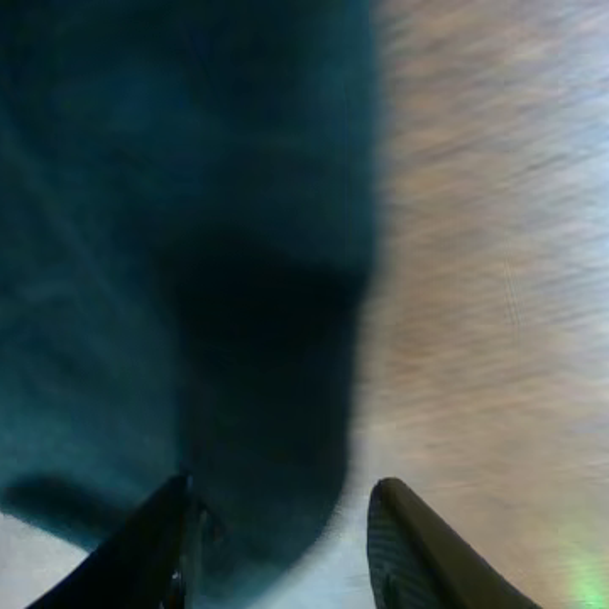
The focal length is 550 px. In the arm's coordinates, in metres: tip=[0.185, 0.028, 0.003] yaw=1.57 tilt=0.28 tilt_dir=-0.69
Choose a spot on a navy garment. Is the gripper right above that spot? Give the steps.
Navy garment: at (60, 178)
Where the gripper would land: (297, 431)
Gap right in the image ≈ -0.038 m
Gap up in the image ≈ 0.050 m
Image right, in the arm's axes = (cos(yaw), sin(yaw)) = (cos(1.57), sin(1.57)) = (0.001, 1.000)
Image up, in the arm's axes = (-sin(yaw), cos(yaw)) = (-1.000, 0.001)
Move = gap right · image right + gap up · image up = -0.038 · (0.001, 1.000) + 0.050 · (-1.000, 0.001) = (-0.050, -0.038) m
New position = tip + move = (0.185, 0.028) + (-0.050, -0.038) = (0.135, -0.010) m
Length of the move = √((-0.050)² + (-0.038)²) = 0.063 m
Lined up (within 0.02 m)? 0.063 ≥ 0.02, so no
